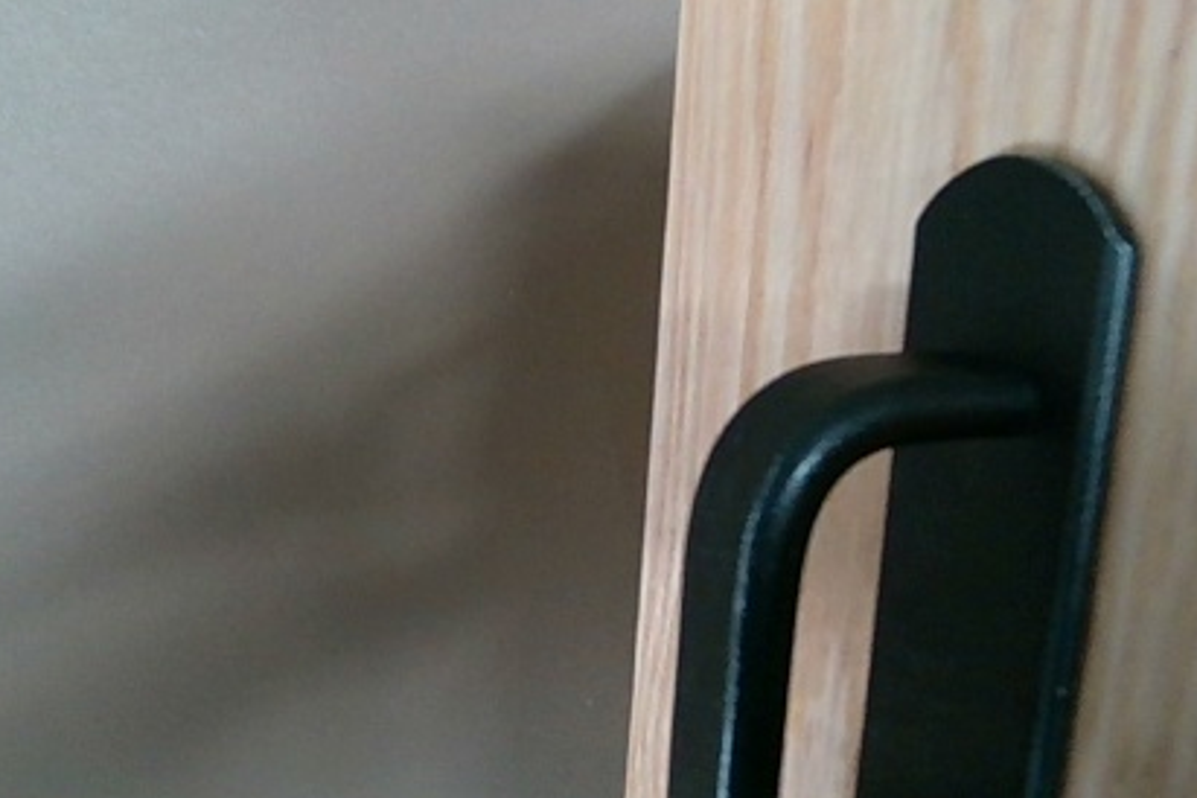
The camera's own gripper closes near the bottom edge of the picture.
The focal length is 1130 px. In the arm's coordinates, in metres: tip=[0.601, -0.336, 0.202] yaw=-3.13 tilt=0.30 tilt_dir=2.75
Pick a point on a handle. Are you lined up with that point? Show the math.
Handle: pixel (744, 677)
Going straight down, the gripper lands at: (228, 433)
Gap right in the picture ≈ 0.029 m
Gap up in the picture ≈ 0.041 m, after correcting for the viewing angle (in raw pixels, the point is below the landing spot)
Picture right, in the arm's axes = (cos(yaw), sin(yaw)) = (cos(-3.13), sin(-3.13)) = (-1.000, -0.012)
Picture up, in the arm's axes = (-sin(yaw), cos(yaw)) = (0.012, -1.000)
Move = gap right * picture right + gap up * picture up = 0.029 * (-1.000, -0.012) + 0.041 * (0.012, -1.000) = (-0.029, -0.041) m
Target = tip + move = (0.601, -0.336) + (-0.029, -0.041) = (0.572, -0.377) m
Length of the move = sqrt((-0.029)^2 + (-0.041)^2) = 0.050 m
Lined up (within 0.02 m)? 0.050 >= 0.02, so no
